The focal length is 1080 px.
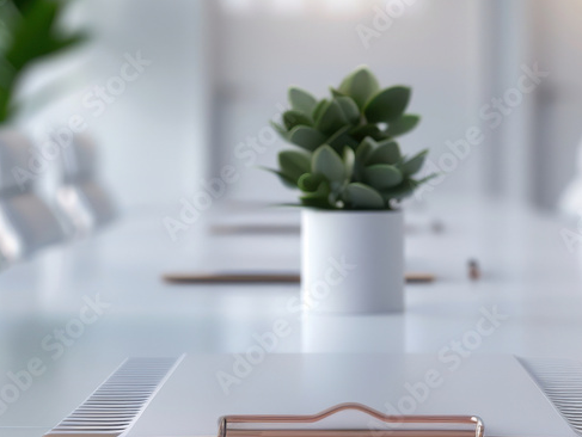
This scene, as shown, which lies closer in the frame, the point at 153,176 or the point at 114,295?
the point at 114,295

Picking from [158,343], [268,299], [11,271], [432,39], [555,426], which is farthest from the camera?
[432,39]

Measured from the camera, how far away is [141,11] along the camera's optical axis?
5.97m

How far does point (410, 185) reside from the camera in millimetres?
1184

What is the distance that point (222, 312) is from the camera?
1.24 meters

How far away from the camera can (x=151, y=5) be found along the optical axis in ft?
19.6

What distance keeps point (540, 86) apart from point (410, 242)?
3920mm

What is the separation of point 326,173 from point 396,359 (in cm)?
37

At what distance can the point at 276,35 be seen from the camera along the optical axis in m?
5.83

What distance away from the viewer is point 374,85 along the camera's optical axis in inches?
47.1

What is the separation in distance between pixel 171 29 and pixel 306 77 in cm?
79

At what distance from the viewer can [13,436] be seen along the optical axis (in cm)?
71

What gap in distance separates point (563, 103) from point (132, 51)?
93.9 inches

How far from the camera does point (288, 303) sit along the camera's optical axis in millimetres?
1301

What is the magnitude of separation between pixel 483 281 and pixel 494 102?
176 inches

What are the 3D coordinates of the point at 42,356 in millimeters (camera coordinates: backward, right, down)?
(-979, -223, 124)

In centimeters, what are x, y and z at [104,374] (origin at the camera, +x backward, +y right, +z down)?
(-89, -15, 13)

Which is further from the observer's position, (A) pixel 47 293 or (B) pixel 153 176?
(B) pixel 153 176

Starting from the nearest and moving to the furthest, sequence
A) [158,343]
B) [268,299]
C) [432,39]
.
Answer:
[158,343], [268,299], [432,39]

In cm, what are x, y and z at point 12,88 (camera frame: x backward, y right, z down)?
(-531, -135, -63)

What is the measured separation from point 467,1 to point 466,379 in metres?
5.29

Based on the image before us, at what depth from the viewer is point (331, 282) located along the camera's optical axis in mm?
1202

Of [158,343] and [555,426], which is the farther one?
[158,343]
